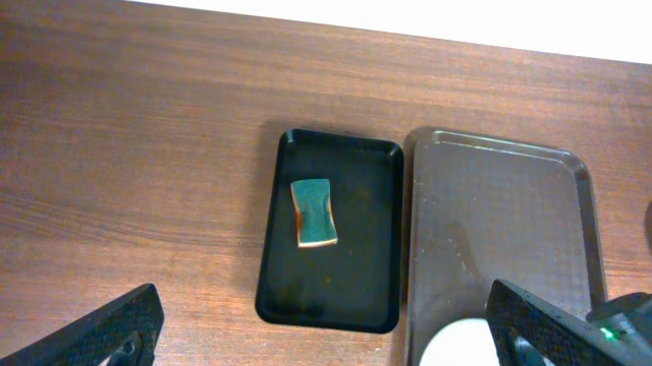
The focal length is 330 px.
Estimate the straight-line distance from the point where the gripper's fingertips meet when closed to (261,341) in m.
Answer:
0.393

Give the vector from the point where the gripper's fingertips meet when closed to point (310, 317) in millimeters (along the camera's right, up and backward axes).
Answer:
(-22, -149, -355)

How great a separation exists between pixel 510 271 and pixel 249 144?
17.60 inches

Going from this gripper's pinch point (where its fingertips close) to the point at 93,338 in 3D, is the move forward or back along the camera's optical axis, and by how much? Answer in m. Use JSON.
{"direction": "back", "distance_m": 0.027}

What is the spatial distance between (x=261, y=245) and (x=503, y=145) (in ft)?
1.410

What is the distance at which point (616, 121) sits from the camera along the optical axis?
60.9 centimetres

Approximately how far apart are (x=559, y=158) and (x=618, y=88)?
22.5cm

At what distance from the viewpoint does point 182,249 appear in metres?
0.461

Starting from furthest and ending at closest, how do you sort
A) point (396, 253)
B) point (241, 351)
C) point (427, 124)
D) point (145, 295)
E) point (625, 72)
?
point (625, 72)
point (427, 124)
point (396, 253)
point (241, 351)
point (145, 295)

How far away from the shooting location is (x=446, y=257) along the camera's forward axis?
496 mm

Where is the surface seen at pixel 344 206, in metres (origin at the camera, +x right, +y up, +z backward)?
(0.027, -0.035, -0.502)

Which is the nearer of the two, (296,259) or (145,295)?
(145,295)

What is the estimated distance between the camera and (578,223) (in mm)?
535

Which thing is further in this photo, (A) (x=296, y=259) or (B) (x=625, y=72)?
(B) (x=625, y=72)

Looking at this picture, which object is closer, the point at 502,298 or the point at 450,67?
the point at 502,298

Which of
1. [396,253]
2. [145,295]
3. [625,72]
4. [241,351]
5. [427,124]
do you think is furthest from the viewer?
[625,72]

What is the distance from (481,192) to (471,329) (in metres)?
0.210

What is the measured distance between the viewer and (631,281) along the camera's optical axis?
1.691 feet

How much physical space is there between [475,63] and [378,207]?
34.6 cm

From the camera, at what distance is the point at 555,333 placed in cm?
6.9

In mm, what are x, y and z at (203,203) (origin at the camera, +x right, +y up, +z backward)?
(-181, -29, -483)

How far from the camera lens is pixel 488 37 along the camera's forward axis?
61.4 cm

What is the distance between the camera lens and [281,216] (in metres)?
0.488

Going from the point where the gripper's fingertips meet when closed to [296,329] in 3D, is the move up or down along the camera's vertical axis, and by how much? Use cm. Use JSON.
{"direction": "down", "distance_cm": 16.4}

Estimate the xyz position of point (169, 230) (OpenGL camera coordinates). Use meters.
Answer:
(-0.223, -0.066, -0.467)

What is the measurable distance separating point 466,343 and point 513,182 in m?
0.268

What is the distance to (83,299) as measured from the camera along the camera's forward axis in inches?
16.87
